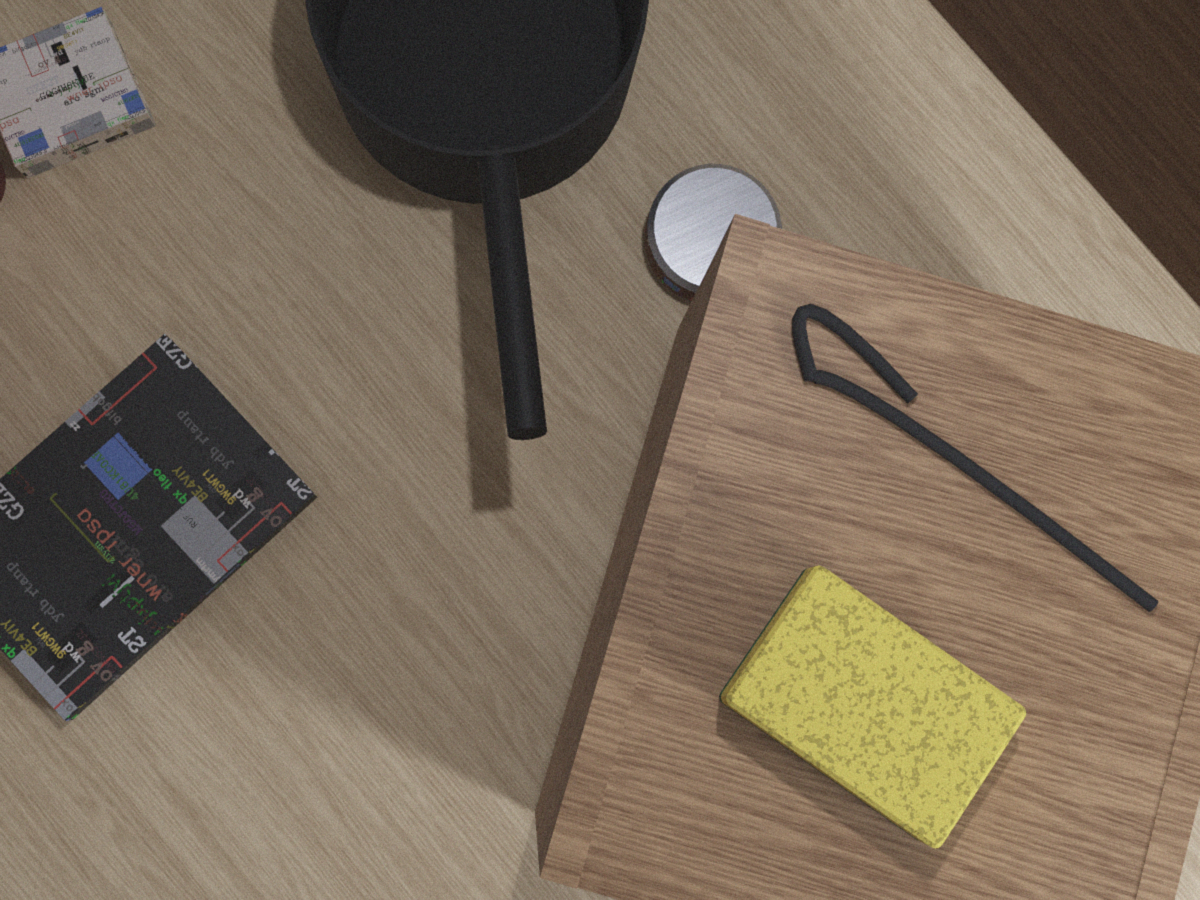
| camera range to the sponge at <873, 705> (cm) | 71.7 |
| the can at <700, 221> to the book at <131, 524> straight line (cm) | 39.8 |
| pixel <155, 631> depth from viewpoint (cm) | 100.0 |
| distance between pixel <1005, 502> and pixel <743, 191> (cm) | 34.6 |
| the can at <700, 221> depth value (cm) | 102.8 |
